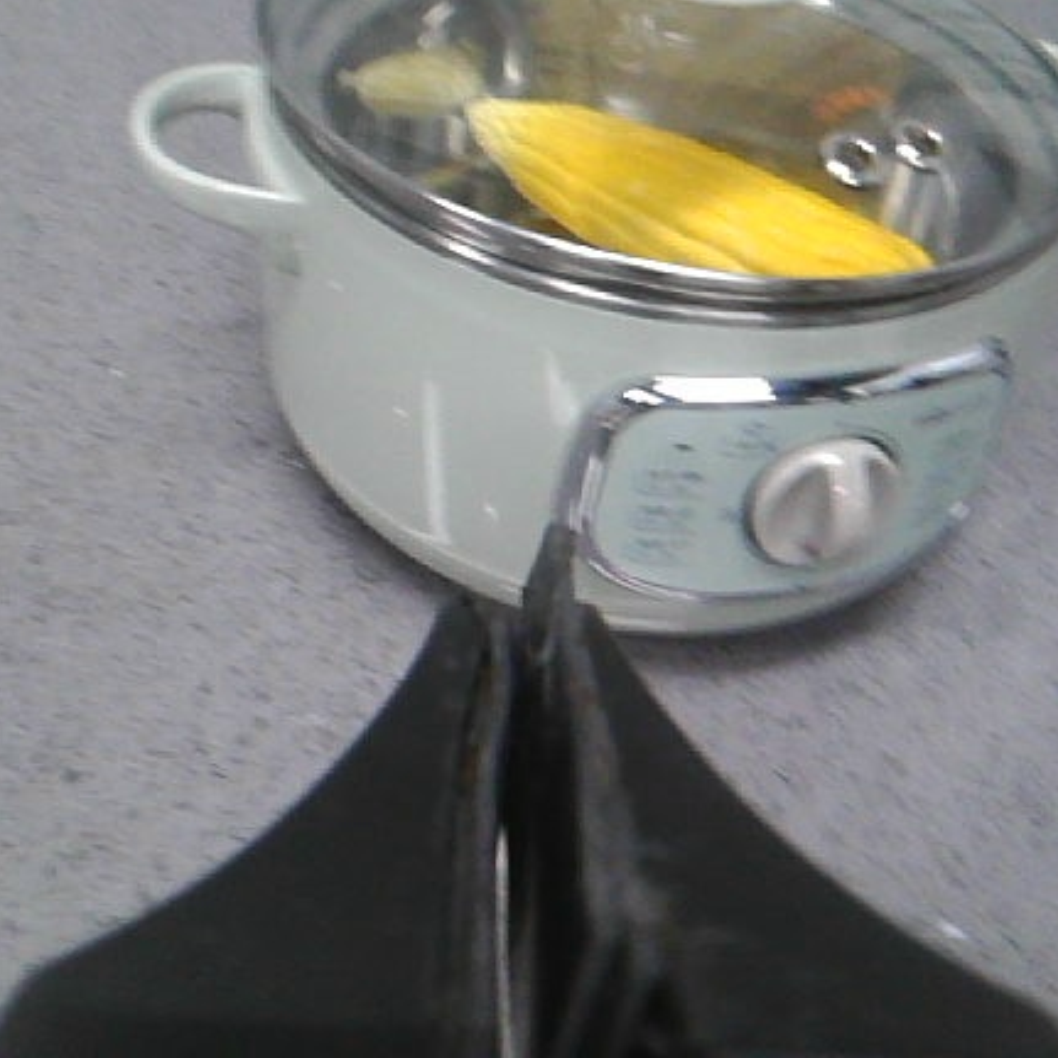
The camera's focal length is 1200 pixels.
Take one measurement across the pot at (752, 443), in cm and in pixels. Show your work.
True span ≈ 23.3 cm
Edges: (258, 21), (991, 451)
Span in pixels = √((991 - 258)² + (451 - 21)²) = 850 px
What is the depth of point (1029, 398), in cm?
46.9
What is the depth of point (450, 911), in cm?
6.6
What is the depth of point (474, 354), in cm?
29.1
